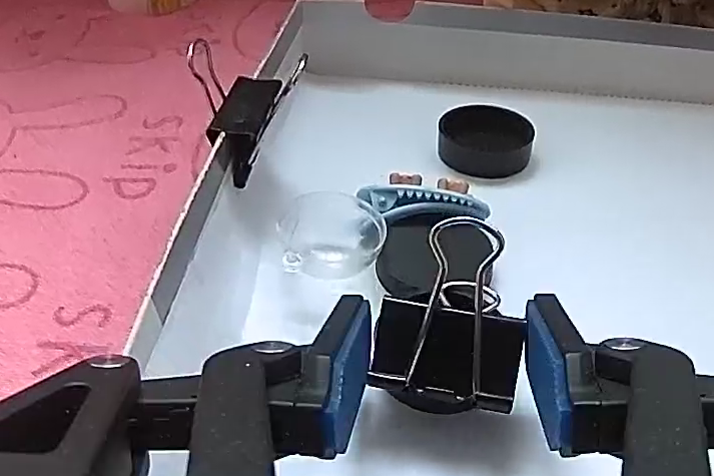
Q1. To bring the camera into contact with one of the black cap @ (486,140) or the black binder clip @ (449,354), which needs more travel? Return JSON.
A1. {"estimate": "the black cap"}

Q2. Which has less clearance from the photo's bottom edge, the black binder clip @ (449,354) or the black cap @ (486,140)? Return JSON.
A2. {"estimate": "the black binder clip"}

Q3. With fake shallow focus locked on the nearest part of the scene, which of the black binder clip @ (449,354) or the black cap @ (486,140) would look crisper? Return JSON.
A3. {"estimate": "the black binder clip"}

